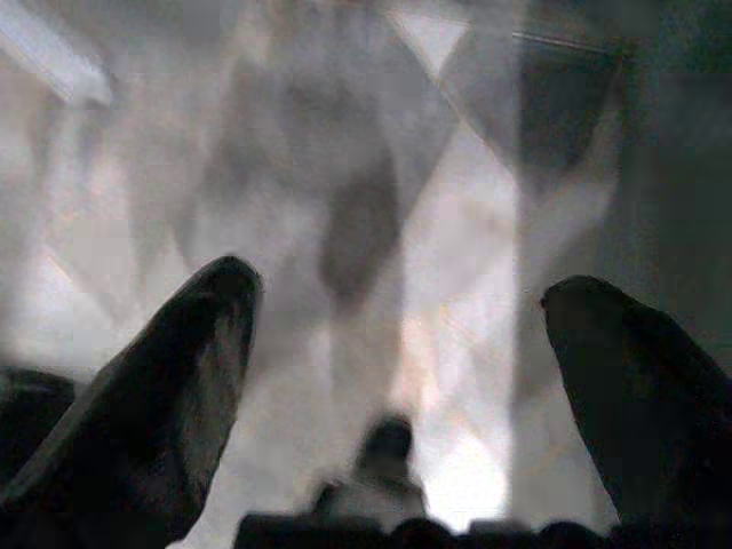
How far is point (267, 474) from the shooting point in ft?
2.041

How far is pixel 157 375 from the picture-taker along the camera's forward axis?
6.5 cm

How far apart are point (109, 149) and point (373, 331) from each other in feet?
1.634

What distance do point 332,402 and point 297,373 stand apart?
0.200 feet

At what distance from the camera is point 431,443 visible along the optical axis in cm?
60.3

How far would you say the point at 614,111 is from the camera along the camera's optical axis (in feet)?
2.051

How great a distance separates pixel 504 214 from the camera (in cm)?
63.1

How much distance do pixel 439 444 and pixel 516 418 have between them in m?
0.105

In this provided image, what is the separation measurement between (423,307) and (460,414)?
14.8cm

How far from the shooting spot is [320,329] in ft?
2.106

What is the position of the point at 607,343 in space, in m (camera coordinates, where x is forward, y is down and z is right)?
(0.079, 0.013, 0.042)

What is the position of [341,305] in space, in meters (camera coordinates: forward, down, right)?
(0.643, 0.052, -0.034)

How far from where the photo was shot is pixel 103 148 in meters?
0.720

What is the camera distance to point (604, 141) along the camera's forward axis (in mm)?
622

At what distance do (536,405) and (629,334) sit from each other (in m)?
0.573

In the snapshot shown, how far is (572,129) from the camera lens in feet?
2.068

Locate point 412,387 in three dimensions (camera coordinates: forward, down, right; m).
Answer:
(0.617, 0.158, 0.061)
